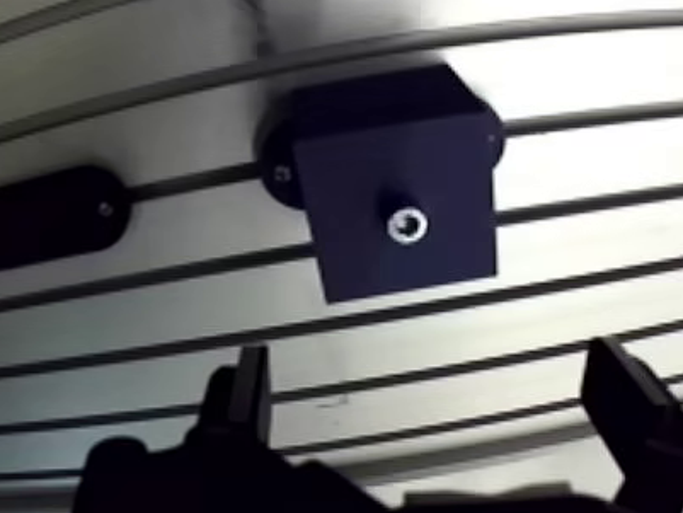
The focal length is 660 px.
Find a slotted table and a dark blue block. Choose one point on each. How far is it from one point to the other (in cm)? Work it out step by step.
Slotted table: at (651, 142), depth ≈ 30.9 cm
Dark blue block: at (397, 178), depth ≈ 24.5 cm
Offset across the image ≈ 15.2 cm
Depth offset = 30.9 − 24.5 = 6.4 cm
Straight-line distance = √(offset across the image² + depth offset²) = √(15.2² + 6.4²) = 16.5 cm
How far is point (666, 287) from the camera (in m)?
0.361
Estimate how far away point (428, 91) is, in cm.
25.9
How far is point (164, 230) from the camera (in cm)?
33.6
